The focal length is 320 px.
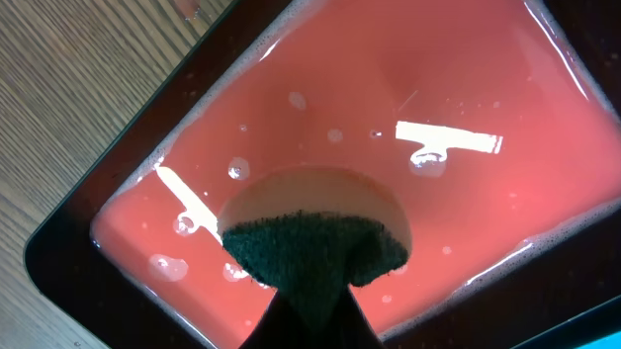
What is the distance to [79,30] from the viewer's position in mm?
164

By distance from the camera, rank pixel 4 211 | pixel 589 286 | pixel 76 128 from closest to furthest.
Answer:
1. pixel 589 286
2. pixel 76 128
3. pixel 4 211

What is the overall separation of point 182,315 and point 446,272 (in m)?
0.166

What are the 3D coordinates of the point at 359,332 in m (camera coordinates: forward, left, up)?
(0.060, -0.009, -0.030)

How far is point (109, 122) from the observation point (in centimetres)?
17.8

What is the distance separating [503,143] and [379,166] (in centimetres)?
6.0

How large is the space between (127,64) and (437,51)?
154mm

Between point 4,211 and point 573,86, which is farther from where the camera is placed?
point 4,211

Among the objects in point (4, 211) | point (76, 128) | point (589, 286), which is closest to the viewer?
point (589, 286)

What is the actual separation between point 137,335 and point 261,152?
130 mm

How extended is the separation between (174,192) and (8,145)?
10.6cm

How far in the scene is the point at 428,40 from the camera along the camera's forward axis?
14.2 cm

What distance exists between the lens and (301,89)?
0.155m

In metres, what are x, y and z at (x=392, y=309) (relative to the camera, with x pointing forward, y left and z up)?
(0.190, -0.049, -0.081)

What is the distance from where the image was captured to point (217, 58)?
0.137 m

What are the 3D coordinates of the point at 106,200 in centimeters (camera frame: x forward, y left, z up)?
(18.1, 11.6, -1.5)

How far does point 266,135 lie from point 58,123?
122 millimetres

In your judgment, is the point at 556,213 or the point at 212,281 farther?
the point at 212,281

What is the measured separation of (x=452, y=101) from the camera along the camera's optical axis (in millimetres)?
149

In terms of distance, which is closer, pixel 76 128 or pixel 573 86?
pixel 573 86

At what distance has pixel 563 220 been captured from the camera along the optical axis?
16.0 cm

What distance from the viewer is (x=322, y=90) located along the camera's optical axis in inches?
6.06

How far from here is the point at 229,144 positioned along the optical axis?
0.550 ft
